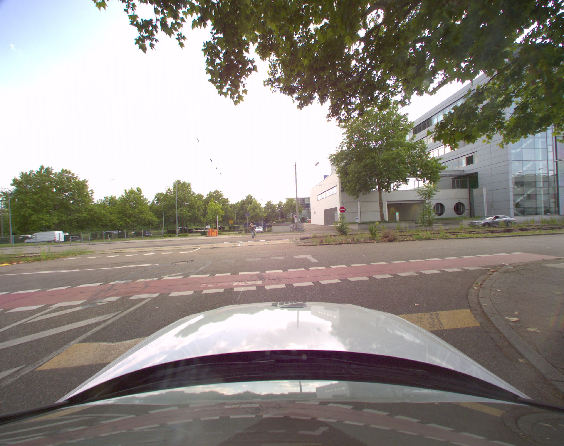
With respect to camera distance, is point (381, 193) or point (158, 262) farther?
point (381, 193)

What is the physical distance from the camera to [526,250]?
8.46m

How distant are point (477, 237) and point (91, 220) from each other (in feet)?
225

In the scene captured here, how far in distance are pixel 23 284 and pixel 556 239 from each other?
22.9 meters

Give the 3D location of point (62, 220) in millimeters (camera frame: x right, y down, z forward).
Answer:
(-46488, -362, 43874)

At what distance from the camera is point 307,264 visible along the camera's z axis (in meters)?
7.33

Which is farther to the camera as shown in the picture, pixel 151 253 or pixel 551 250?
pixel 151 253

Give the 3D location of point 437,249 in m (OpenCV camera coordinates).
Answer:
(6.82, 1.23, 9.53)

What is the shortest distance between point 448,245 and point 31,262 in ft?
70.2

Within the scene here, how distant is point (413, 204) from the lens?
4288 centimetres

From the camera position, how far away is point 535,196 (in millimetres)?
36589

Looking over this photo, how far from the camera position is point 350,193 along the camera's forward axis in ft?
107

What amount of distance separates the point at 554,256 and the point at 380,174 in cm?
2458

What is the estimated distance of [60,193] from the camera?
45576mm

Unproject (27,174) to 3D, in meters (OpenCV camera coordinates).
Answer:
(-51.46, -9.34, 41.96)

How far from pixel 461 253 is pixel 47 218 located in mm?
62241

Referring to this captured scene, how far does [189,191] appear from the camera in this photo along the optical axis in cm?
6947

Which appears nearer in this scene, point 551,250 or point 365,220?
point 551,250

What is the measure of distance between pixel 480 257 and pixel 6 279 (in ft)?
54.1

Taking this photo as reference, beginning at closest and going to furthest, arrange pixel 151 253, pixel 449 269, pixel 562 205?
pixel 449 269
pixel 151 253
pixel 562 205

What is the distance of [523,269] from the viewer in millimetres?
5416

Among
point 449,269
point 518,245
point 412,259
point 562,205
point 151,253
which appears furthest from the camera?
point 562,205

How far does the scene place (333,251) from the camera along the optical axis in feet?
34.0
